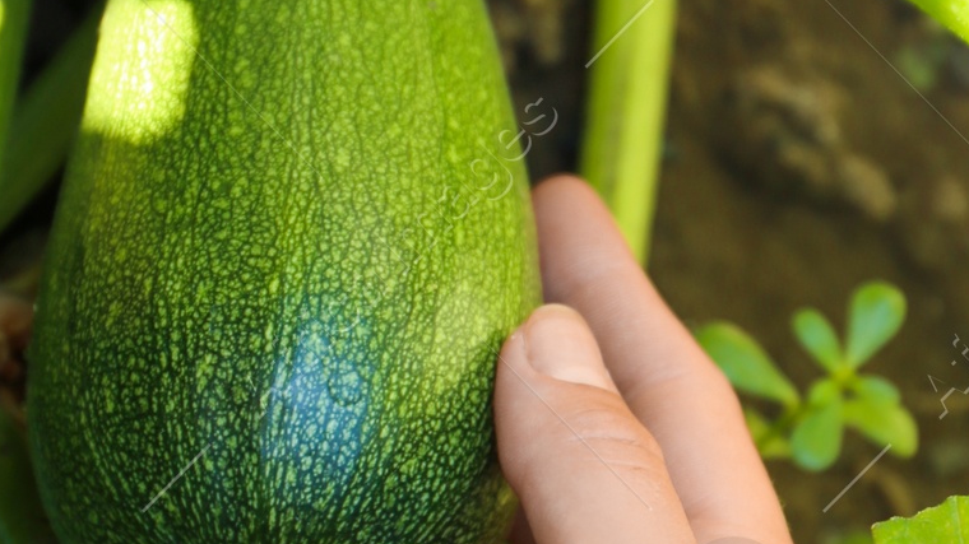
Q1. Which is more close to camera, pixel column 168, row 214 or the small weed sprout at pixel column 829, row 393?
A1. Pixel column 168, row 214.

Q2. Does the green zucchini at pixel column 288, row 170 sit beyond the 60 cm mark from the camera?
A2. No.

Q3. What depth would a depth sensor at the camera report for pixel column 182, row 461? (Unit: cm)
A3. 45.1 cm.

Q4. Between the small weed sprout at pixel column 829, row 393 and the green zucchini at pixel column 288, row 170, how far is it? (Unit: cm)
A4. 13.5 cm.

